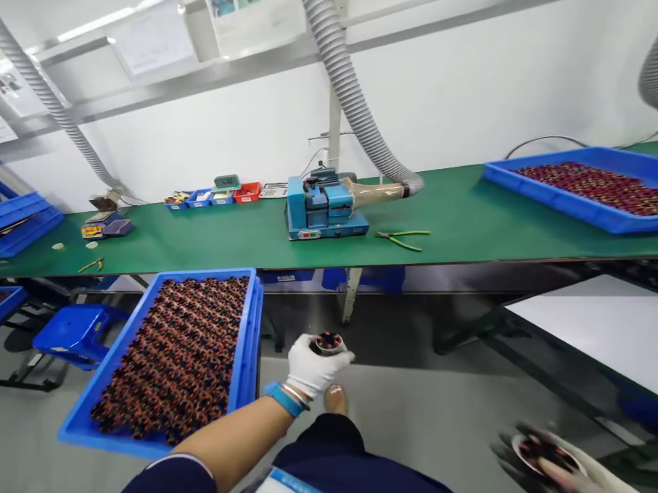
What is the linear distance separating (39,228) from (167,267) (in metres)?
0.970

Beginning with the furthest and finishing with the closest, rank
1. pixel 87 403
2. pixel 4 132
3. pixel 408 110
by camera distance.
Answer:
1. pixel 408 110
2. pixel 4 132
3. pixel 87 403

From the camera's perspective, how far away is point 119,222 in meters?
0.962

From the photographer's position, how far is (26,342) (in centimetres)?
101.0

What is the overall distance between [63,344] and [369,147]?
5.856ft

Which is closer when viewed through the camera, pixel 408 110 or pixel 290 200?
pixel 290 200

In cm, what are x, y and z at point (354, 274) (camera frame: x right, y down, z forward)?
(8.6, 14.3, 97.6)

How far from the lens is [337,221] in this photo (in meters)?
0.901

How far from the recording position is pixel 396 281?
1445 mm

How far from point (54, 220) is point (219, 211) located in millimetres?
1302

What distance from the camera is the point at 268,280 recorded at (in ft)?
4.297

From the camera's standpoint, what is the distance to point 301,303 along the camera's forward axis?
1.606 meters

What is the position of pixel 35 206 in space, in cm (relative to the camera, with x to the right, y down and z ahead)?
(-182.1, -36.3, 92.5)

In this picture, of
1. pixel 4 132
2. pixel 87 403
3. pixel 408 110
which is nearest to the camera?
pixel 87 403

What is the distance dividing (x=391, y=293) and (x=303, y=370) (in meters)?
1.160

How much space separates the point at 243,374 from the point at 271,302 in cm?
105.0

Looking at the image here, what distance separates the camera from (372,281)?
1.416m

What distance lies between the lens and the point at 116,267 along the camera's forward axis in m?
1.035

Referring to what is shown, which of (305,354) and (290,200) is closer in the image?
(305,354)

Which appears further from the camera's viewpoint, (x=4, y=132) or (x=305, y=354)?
(x=4, y=132)

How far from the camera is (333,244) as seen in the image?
3.229 feet

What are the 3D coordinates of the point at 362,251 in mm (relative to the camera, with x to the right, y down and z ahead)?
(126, 30, 1101)

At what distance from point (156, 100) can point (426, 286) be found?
5.964ft
